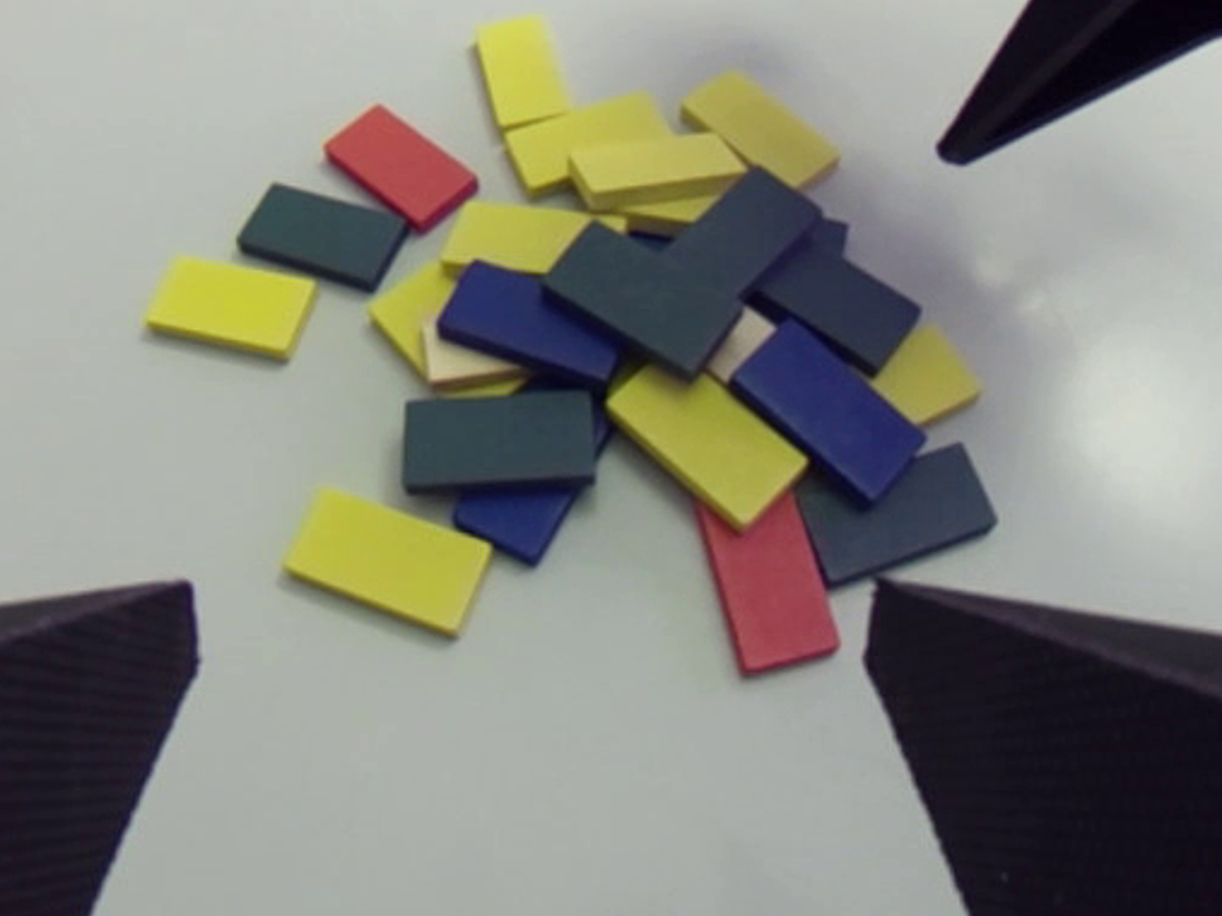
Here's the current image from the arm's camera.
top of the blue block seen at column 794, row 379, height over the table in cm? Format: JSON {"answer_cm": 1.6}
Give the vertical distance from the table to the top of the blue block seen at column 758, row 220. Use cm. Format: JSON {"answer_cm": 1.7}
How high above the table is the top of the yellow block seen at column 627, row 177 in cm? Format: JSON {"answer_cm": 1.6}
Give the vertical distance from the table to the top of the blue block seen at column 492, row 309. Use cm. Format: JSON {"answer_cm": 1.7}
